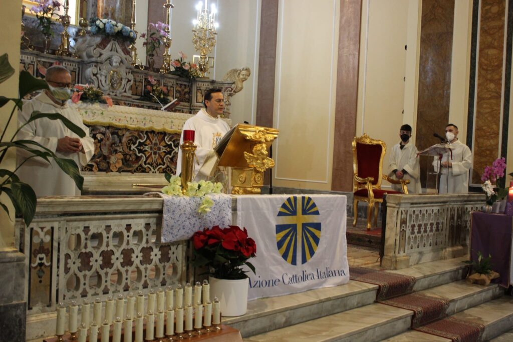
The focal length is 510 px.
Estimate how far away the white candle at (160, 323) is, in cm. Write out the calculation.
Endpoints: (160, 312), (159, 338)
Actual span: about 13.6 cm
Span in the image = sqrt((160 - 159)^2 + (338 - 312)^2) = 26 px
Distance = focal length * actual span / span in the image = 510 * 13.6 / 26 = 266.8 cm
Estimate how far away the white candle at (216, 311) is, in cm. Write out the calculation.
Endpoints: (216, 297), (216, 324)
Actual span: about 15.5 cm
Span in the image = 324 - 297 = 27 px
Distance = focal length * actual span / span in the image = 510 * 15.5 / 27 = 292.8 cm
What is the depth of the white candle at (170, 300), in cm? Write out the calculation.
Endpoints: (170, 287), (170, 310)
Actual span: about 12.4 cm
Span in the image = 310 - 287 = 23 px
Distance = focal length * actual span / span in the image = 510 * 12.4 / 23 = 275.0 cm
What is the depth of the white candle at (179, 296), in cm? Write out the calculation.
Endpoints: (179, 285), (179, 308)
Actual span: about 12.6 cm
Span in the image = 308 - 285 = 23 px
Distance = focal length * actual span / span in the image = 510 * 12.6 / 23 = 279.4 cm
